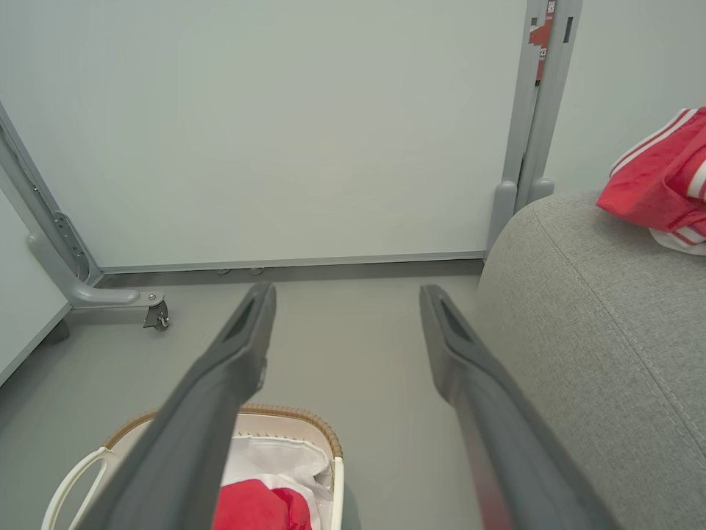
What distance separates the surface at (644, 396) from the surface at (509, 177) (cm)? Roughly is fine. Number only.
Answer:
54
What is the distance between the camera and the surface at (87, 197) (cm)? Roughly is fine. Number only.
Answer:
76
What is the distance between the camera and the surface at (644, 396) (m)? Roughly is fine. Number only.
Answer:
0.24
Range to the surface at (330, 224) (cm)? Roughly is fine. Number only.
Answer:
78
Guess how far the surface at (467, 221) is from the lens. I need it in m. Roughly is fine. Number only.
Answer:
0.76
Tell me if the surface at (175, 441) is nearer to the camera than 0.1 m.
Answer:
Yes.
